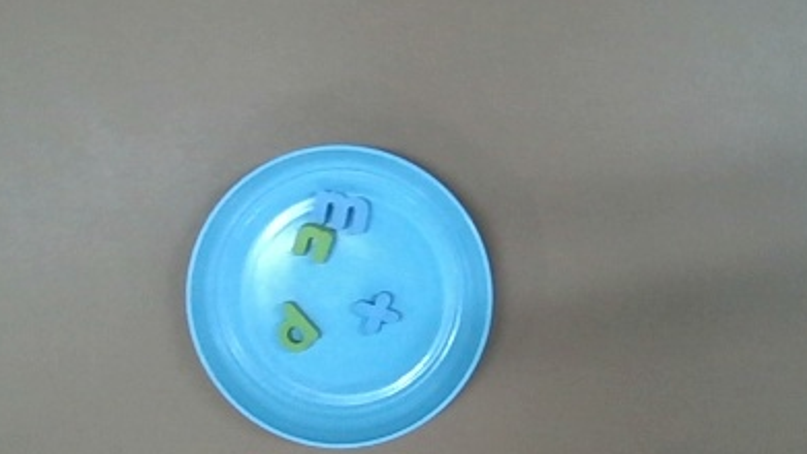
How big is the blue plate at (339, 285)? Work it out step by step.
Actual span ≈ 19.9 cm
Edges: (188, 296), (492, 296)
Span in pixels = 492 - 188 = 304 px
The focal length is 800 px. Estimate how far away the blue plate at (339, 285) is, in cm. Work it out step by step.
Depth = focal length · actual span / span in pixels = 800 · 19.9 / 304 = 52.4 cm
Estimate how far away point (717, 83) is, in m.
0.533
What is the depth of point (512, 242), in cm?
54.4
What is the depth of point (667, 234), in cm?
54.3
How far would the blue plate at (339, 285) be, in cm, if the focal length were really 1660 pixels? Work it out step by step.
Depth = focal length · actual span / span in pixels = 1660 · 19.9 / 304 = 108.7 cm
